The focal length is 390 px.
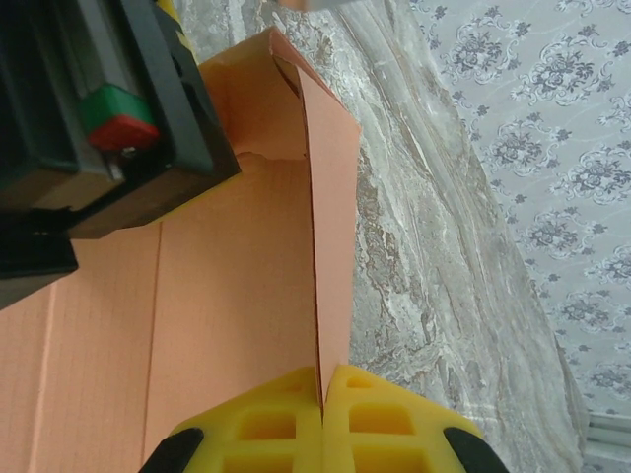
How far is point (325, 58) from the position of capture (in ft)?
0.970

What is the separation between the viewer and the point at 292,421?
0.230 feet

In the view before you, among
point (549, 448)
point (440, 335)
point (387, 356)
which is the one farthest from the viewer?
point (549, 448)

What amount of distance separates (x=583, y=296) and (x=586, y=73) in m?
0.268

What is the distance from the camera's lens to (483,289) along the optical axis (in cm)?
39.2

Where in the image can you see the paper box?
[238, 297]

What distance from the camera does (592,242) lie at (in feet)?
1.445

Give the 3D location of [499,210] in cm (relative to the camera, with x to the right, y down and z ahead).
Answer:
(21.5, -3.1, 45.2)

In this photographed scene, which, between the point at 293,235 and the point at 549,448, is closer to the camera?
the point at 293,235

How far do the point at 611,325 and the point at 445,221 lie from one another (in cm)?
29.7

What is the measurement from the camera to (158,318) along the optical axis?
0.147 metres

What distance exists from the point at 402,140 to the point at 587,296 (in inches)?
13.04

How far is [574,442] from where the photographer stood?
470 millimetres

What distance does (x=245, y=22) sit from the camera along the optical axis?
0.250m

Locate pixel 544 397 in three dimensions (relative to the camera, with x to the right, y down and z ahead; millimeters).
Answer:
(263, 186, 440)

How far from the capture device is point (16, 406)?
0.127 metres

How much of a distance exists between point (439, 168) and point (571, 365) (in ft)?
1.247

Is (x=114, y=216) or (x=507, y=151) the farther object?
(x=507, y=151)
